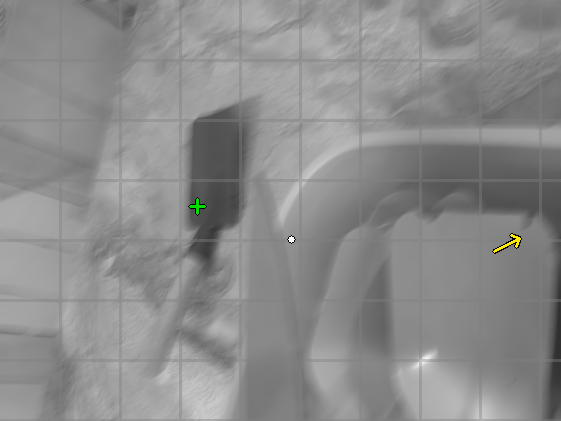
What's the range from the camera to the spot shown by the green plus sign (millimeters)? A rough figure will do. 369 millimetres.
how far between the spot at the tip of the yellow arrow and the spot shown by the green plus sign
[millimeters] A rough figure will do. 284 millimetres.
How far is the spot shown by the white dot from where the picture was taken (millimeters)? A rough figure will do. 206 millimetres.
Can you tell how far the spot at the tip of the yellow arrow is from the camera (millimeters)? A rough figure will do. 123 millimetres.
